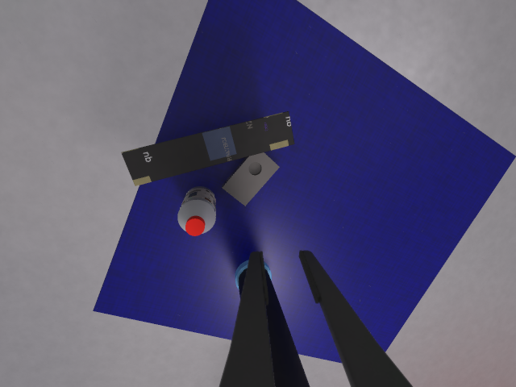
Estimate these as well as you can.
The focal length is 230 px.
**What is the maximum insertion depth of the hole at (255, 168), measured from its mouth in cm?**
About 1.1 cm

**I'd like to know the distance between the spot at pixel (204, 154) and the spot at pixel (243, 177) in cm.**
About 18.1 cm

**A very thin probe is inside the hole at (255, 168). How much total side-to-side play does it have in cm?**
About 2.8 cm

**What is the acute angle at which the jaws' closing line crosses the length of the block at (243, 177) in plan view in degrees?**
About 49°

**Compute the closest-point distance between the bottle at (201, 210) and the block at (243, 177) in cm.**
About 2.4 cm

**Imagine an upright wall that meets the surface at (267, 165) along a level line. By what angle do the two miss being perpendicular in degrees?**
About 0°

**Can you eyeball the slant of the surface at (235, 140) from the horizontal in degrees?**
About 0°

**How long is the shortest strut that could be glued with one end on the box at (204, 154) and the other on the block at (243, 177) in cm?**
About 0.7 cm

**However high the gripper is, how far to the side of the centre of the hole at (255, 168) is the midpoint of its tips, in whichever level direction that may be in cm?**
About 4.5 cm

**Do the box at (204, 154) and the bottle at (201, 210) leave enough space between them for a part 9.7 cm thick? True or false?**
False

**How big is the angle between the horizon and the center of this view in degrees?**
About 71°

